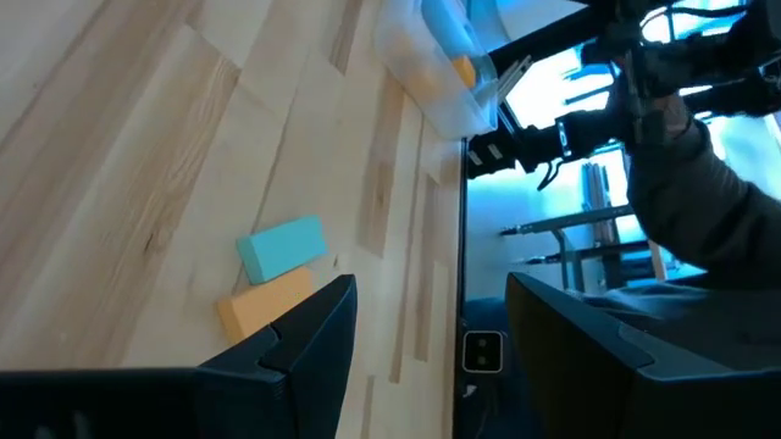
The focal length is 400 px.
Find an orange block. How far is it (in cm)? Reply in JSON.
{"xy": [250, 310], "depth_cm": 22.6}
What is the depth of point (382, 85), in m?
0.426
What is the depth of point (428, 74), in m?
0.441
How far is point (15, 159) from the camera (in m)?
0.166
